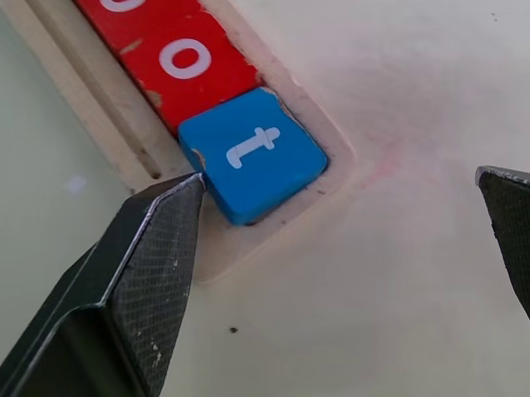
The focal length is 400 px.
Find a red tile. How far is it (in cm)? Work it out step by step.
Pixel: (184, 80)
Edge pixels: (145, 92), (231, 43)
Size in the image = sqrt((231 - 145)**2 + (92 - 43)**2) = 99 px
Physical size ~ 2.9 cm
Depth = focal length * physical size / size in the image = 400 * 2.9 / 99 = 11.7 cm
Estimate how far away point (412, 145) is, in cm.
12.8
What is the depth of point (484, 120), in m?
0.137
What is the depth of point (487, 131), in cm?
13.5
